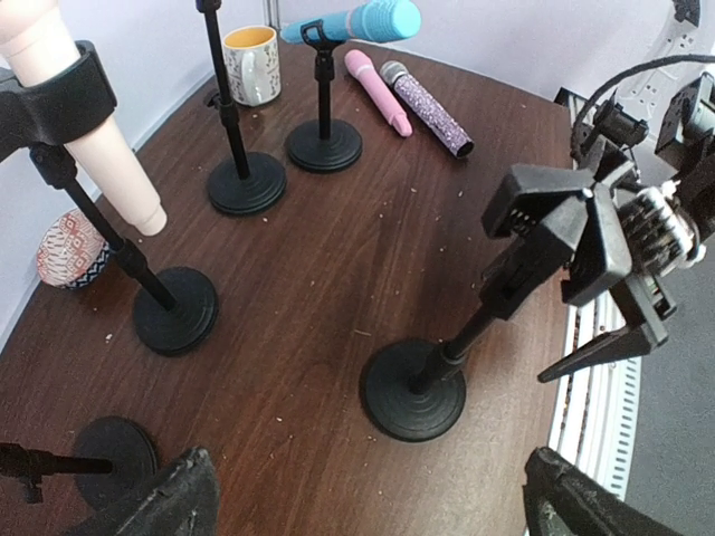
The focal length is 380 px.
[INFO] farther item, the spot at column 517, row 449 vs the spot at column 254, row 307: the spot at column 254, row 307
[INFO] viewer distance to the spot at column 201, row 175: 50 centimetres
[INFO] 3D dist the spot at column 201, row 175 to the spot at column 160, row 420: 34 centimetres
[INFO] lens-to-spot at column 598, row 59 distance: 60 centimetres
